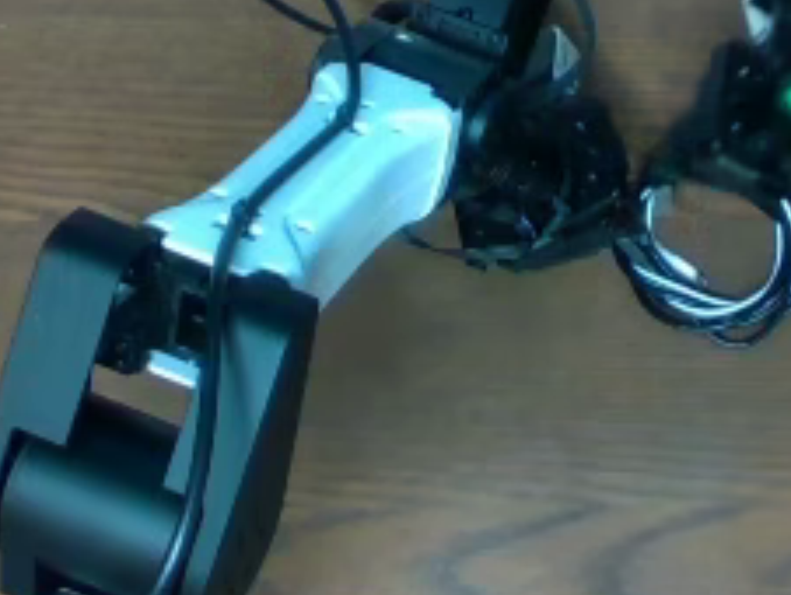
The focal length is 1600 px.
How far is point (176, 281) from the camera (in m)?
0.542
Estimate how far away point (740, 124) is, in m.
0.834
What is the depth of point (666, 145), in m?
0.925
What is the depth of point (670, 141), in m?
0.922
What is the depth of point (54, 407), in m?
0.527
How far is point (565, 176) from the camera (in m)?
0.835
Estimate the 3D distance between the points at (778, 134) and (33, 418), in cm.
44.4
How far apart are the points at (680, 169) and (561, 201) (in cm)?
9.6
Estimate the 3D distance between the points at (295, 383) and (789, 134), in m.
0.382
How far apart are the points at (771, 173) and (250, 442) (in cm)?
41.8
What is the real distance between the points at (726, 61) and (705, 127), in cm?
3.7
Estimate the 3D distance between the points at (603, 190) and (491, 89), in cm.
13.3
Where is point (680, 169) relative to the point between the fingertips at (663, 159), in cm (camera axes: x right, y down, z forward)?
0.6, 0.9, -3.4
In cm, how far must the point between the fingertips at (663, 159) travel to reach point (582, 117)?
10.0
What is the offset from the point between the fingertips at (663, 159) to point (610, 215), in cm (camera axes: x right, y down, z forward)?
-3.7, 3.8, -8.5
